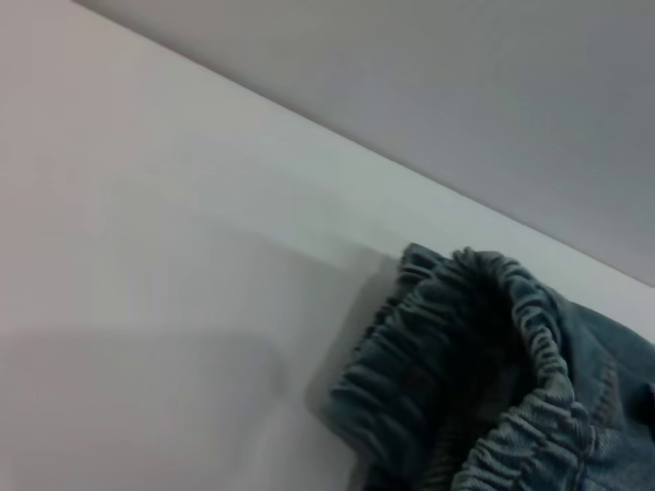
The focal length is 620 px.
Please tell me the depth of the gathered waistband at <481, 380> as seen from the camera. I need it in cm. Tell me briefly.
The depth of the gathered waistband at <481, 380> is 24.9cm.
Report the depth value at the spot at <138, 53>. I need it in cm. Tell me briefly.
Measured from the camera, the spot at <138, 53> is 30.4cm away.
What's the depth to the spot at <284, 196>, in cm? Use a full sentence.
As far as I can tell, the spot at <284, 196> is 29.4cm from the camera.
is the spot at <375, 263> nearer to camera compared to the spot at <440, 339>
No
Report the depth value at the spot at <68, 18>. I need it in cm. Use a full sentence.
The distance from the camera to the spot at <68, 18> is 29.7cm.
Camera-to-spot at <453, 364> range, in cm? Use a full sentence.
From where the picture was taken, the spot at <453, 364> is about 24.9cm away.
